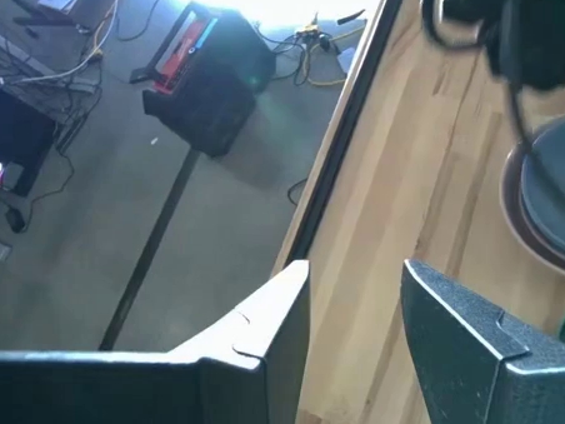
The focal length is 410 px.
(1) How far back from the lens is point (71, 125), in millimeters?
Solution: 2342 mm
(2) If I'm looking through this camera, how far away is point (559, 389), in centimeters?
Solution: 4.4 cm
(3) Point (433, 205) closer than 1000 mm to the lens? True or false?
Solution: true
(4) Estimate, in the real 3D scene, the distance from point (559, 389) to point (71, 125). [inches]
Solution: 103.9 in
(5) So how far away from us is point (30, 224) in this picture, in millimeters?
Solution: 2207 mm
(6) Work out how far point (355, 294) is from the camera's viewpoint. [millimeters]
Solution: 525 mm
